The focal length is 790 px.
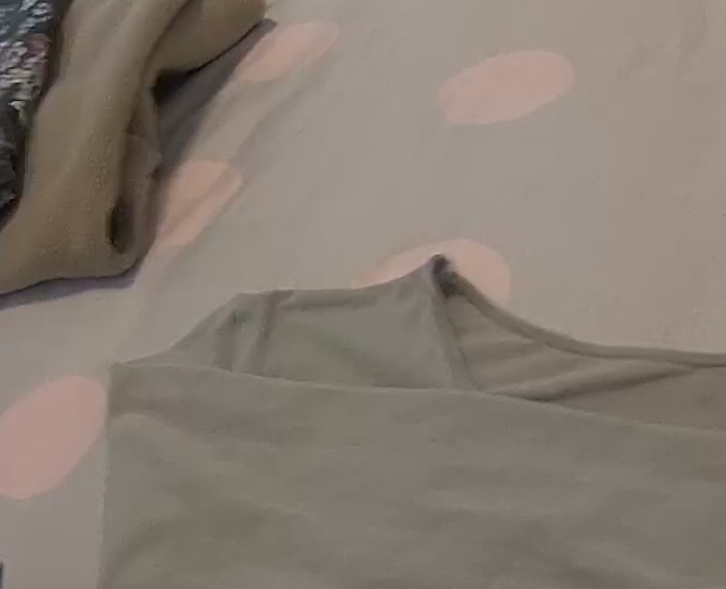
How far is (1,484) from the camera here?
358 millimetres

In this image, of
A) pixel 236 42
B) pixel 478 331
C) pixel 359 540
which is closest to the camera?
pixel 359 540

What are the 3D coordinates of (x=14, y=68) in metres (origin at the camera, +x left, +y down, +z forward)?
(0.225, -0.155, 0.472)

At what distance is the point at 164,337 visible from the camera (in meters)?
0.38

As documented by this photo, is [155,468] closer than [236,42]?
Yes

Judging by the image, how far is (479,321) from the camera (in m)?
0.32

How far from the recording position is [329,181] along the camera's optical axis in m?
0.42

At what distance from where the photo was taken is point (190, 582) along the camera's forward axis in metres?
0.28

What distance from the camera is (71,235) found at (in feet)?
1.33

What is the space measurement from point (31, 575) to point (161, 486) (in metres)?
0.08

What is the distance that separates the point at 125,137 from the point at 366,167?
13.6 centimetres

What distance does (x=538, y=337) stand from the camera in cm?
30.4

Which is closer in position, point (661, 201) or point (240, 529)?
point (240, 529)

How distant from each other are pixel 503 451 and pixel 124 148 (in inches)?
10.84

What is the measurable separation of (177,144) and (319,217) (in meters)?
0.15

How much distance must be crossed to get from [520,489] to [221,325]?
15.5 centimetres

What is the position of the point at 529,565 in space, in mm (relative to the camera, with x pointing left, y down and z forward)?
(-55, 87, 245)

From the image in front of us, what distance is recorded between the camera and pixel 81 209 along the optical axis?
0.41 metres

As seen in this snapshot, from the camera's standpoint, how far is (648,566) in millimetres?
231

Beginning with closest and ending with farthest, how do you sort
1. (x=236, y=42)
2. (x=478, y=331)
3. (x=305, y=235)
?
(x=478, y=331)
(x=305, y=235)
(x=236, y=42)

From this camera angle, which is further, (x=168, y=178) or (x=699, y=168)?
(x=168, y=178)

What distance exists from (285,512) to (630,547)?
0.13 meters

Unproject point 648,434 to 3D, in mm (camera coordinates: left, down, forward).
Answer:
(-100, 47, 262)
